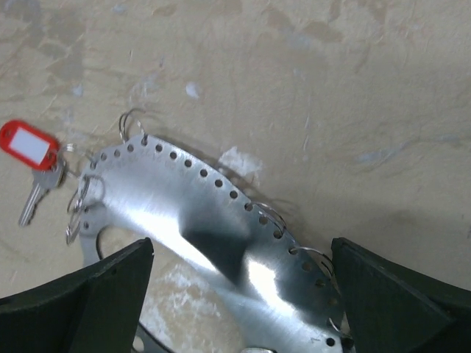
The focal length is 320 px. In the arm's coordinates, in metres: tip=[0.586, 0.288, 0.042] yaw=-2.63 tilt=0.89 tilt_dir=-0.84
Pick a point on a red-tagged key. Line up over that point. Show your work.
Red-tagged key: at (28, 144)
Going straight down, the gripper lands at: (248, 234)
Offset right in the image ≈ -0.141 m
Offset up in the image ≈ 0.051 m
Image right, in the arm's axes = (cos(yaw), sin(yaw)) = (cos(-2.63), sin(-2.63)) = (-0.872, -0.490)
Image up, in the arm's axes = (-sin(yaw), cos(yaw)) = (0.490, -0.872)
Move = offset right * image right + offset up * image up = -0.141 * (-0.872, -0.490) + 0.051 * (0.490, -0.872) = (0.148, 0.025) m
Target = tip + move = (0.586, 0.288) + (0.148, 0.025) = (0.734, 0.313) m
Length of the move = sqrt(0.148^2 + 0.025^2) = 0.150 m
Lined up before moving (within 0.02 m)? 0.150 >= 0.02, so no
